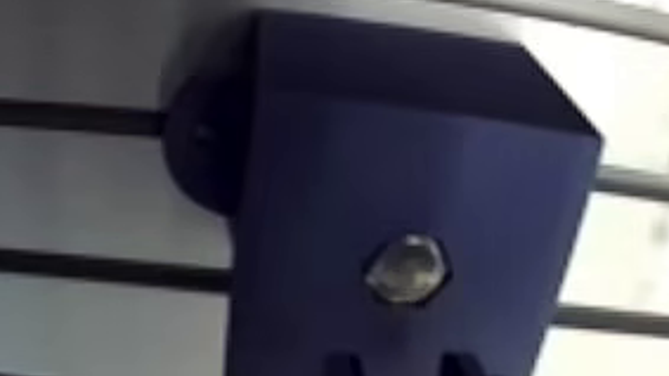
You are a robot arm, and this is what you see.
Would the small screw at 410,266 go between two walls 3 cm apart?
Yes.
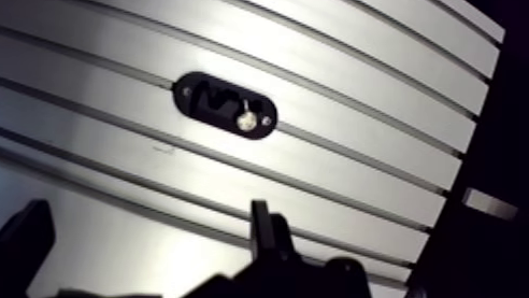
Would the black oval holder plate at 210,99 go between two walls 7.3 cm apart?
Yes.
